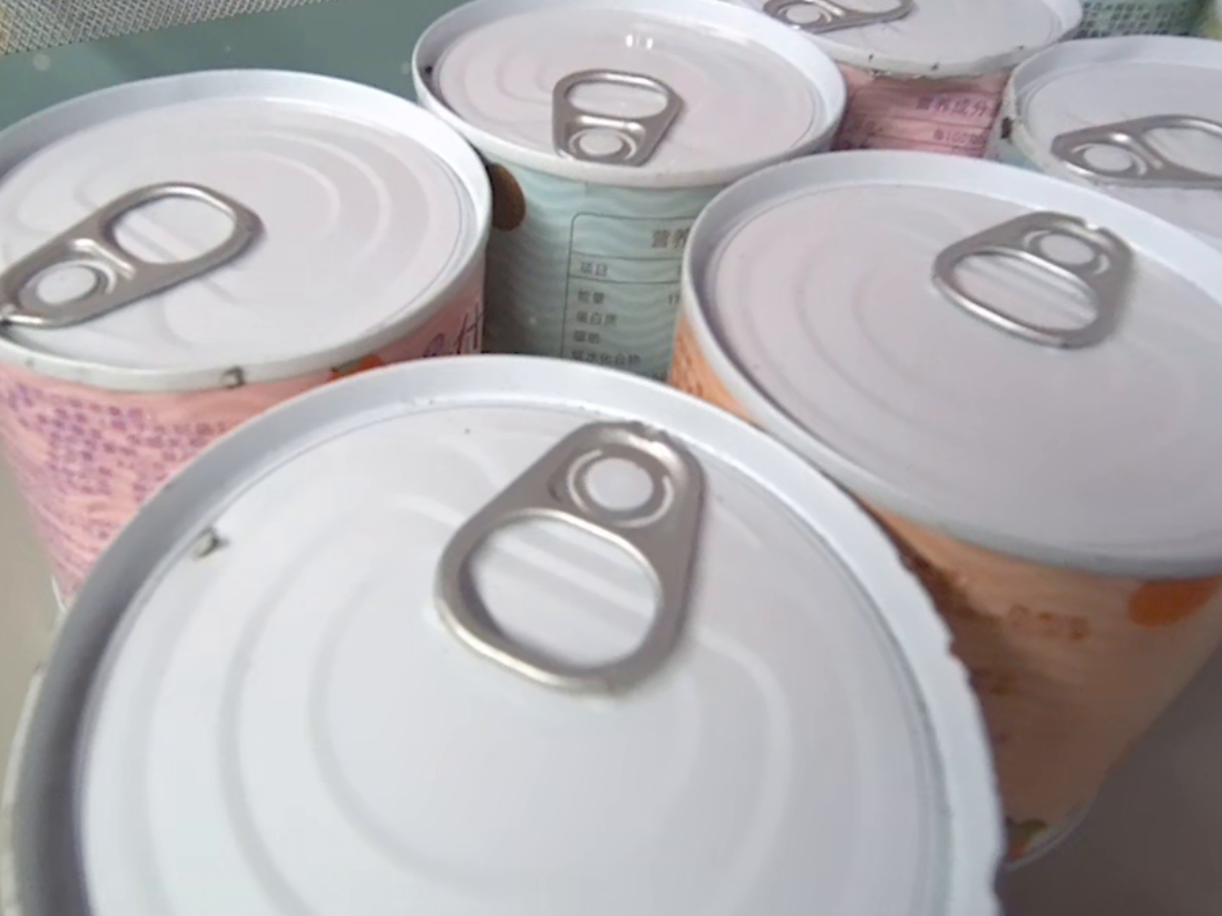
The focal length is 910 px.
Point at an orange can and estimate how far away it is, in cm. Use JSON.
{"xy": [1058, 388], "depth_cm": 10.2}
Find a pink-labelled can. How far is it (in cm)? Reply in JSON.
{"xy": [202, 242], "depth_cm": 12.0}
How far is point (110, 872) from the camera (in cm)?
6.4
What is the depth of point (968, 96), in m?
0.170
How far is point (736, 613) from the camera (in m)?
0.079
